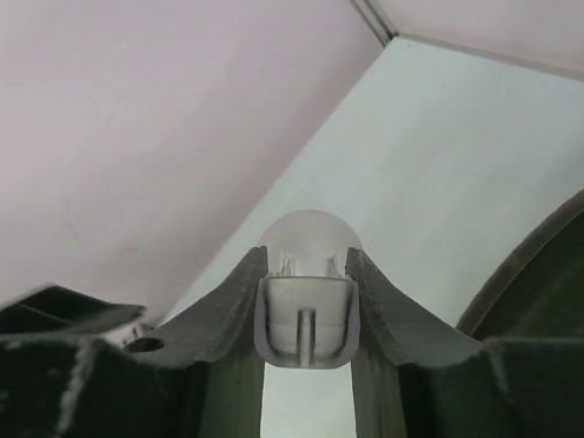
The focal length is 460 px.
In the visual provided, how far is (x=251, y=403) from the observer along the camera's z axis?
0.095 m

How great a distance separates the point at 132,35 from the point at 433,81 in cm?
45.2

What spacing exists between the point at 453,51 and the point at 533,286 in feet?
1.379

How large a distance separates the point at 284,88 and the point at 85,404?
81.2 centimetres

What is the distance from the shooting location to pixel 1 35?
595 mm

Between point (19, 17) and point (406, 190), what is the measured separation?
554mm

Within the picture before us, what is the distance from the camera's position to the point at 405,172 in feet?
2.110

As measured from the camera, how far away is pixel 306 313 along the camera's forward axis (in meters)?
0.106

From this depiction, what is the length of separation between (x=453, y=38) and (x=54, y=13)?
57.4 centimetres

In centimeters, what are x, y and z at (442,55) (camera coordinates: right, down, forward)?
(23.7, -25.8, 70.8)

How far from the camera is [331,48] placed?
2.668ft

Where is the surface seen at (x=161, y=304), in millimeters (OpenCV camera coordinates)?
(-251, 165, 907)

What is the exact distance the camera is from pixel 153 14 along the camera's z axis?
66.1cm

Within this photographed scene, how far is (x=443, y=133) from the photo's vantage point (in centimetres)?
63.4

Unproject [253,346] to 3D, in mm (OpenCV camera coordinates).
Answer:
(-8, 26, 96)

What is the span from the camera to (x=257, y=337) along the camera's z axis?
0.100 meters

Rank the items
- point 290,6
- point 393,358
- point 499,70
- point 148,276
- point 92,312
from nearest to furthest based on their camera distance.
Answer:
point 393,358 < point 92,312 < point 499,70 < point 290,6 < point 148,276

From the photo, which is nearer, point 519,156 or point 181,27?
point 519,156

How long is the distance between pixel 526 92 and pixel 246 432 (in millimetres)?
615

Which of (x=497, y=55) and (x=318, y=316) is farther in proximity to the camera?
(x=497, y=55)

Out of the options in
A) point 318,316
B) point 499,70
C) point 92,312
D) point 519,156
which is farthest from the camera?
point 499,70

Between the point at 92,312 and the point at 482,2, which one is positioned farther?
the point at 482,2

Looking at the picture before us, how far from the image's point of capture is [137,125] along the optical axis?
2.380 feet
